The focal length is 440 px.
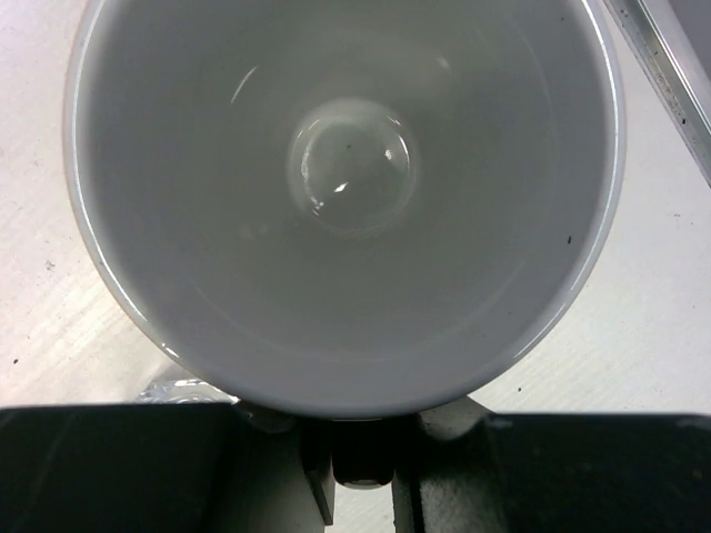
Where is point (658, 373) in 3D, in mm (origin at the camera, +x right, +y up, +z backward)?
(138, -47, -203)

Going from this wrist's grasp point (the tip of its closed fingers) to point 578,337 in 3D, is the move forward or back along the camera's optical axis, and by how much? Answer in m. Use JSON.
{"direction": "forward", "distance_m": 0.044}

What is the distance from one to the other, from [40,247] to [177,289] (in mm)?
119

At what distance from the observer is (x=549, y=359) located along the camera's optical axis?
0.196 meters

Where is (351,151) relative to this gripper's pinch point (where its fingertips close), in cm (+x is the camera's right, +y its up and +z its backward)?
(-0.3, 6.0, -0.2)

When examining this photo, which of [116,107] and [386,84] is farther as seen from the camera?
[386,84]

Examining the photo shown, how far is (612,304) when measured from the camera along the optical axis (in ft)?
0.625

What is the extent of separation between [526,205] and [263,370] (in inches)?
2.47

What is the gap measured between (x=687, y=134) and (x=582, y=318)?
85 mm

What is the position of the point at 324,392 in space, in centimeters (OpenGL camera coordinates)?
(-0.7, -2.1, -7.5)

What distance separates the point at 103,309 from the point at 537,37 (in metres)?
0.174

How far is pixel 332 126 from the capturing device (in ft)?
0.485

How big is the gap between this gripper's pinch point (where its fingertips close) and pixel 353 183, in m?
0.050

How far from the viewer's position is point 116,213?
0.078 m

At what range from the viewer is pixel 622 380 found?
0.665 feet

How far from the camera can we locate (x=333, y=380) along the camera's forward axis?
0.255 ft

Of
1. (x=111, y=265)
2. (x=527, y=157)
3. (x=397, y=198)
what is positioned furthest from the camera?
(x=397, y=198)

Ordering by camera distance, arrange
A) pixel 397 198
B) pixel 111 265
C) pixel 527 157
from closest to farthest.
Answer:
pixel 111 265
pixel 527 157
pixel 397 198

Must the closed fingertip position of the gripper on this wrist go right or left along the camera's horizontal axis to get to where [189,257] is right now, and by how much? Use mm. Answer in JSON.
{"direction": "left", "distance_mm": 36}

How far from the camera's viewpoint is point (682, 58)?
0.559 feet

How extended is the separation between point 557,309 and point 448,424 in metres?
0.027

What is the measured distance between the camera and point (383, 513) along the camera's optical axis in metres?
0.212

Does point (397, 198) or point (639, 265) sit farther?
point (639, 265)

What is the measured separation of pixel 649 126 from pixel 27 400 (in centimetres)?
27.7

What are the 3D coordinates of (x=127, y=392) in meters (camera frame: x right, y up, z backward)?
(-0.100, -0.050, -0.183)

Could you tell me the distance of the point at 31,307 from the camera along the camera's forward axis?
6.70 inches

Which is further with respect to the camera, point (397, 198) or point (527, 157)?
point (397, 198)
